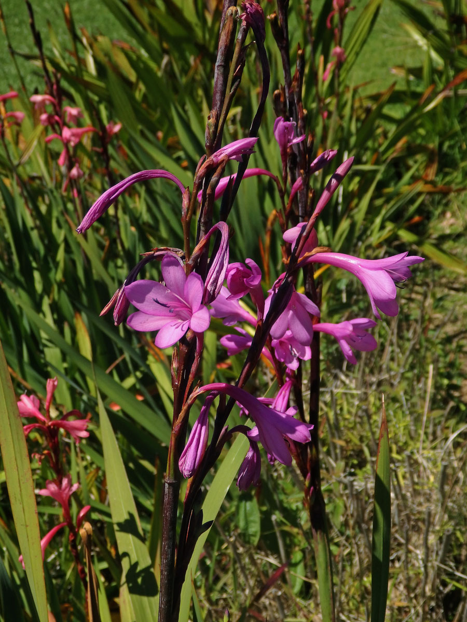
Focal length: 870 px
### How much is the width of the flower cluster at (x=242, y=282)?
roughly 174 millimeters

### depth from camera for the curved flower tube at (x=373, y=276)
roughly 447 millimeters

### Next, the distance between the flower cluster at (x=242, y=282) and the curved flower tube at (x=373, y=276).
roughly 68 millimeters

